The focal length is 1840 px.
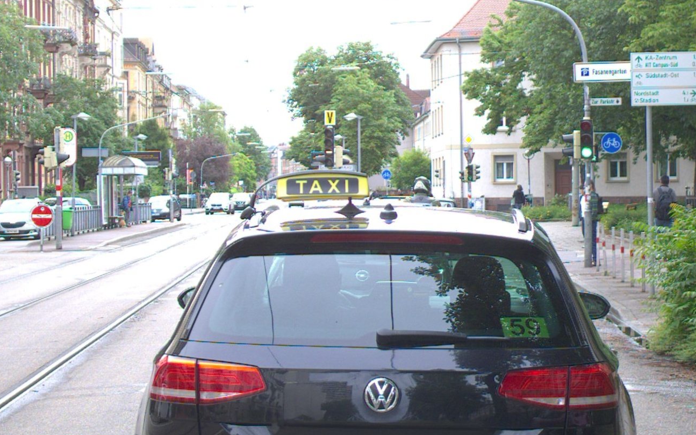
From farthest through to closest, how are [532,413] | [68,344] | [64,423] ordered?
[68,344], [64,423], [532,413]

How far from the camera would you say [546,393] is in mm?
5809

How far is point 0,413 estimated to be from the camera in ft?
42.6

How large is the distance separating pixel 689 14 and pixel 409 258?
3970 centimetres

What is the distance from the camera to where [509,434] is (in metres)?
5.75

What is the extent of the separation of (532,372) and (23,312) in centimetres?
1870

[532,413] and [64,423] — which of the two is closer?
[532,413]

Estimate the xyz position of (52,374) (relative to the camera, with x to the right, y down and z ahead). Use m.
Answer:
(-2.48, 1.31, 15.57)

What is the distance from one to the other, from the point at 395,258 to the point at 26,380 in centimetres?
956

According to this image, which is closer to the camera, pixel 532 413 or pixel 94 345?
pixel 532 413

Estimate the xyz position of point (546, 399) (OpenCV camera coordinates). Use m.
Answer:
(0.63, 0.57, 5.78)

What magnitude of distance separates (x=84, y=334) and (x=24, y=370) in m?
4.10

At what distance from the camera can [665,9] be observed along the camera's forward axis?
4599 cm

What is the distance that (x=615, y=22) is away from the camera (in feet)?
186

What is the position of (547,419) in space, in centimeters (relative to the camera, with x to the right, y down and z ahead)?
(62, 63, 576)

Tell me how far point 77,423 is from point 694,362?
7266 mm

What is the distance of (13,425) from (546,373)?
700 centimetres

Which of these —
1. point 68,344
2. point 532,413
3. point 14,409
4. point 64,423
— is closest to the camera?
point 532,413

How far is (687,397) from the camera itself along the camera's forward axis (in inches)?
581

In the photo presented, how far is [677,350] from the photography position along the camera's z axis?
59.9 ft

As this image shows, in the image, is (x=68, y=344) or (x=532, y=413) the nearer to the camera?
(x=532, y=413)

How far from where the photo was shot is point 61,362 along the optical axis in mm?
16758

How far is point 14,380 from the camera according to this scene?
15.2 metres
